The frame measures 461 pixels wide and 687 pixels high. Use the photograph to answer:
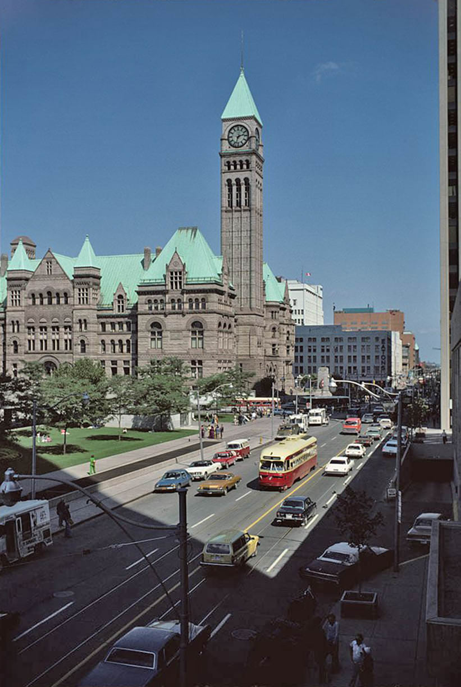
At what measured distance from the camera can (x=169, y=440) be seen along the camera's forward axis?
68.5 m

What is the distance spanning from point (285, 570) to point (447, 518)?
12412 mm

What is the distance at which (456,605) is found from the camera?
14133mm

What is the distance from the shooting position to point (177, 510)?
37.5 metres

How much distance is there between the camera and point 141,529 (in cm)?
3328

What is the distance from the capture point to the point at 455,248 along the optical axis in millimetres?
75562

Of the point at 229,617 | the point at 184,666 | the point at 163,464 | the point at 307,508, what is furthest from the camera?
the point at 163,464

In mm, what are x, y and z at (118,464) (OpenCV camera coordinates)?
(-8587, 9253, 52625)

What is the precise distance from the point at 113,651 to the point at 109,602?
6.67m

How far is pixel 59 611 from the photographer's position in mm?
22641

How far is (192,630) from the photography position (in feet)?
60.9

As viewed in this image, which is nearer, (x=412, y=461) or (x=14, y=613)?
(x=14, y=613)

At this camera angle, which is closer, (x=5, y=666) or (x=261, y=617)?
(x=5, y=666)

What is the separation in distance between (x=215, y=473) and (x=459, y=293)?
21.3 metres

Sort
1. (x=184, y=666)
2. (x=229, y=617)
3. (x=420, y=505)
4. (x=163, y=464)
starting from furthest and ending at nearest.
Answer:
(x=163, y=464), (x=420, y=505), (x=229, y=617), (x=184, y=666)

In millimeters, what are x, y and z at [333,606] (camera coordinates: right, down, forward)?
(3467, 8875, 23219)

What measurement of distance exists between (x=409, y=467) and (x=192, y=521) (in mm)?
26940

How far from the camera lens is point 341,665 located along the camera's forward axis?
18594mm

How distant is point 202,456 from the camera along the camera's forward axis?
184 feet

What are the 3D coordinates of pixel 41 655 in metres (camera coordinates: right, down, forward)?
(-5.29, 8.75, 19.28)

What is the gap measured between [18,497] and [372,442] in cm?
6164

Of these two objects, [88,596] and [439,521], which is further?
[88,596]

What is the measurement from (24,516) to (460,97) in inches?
993
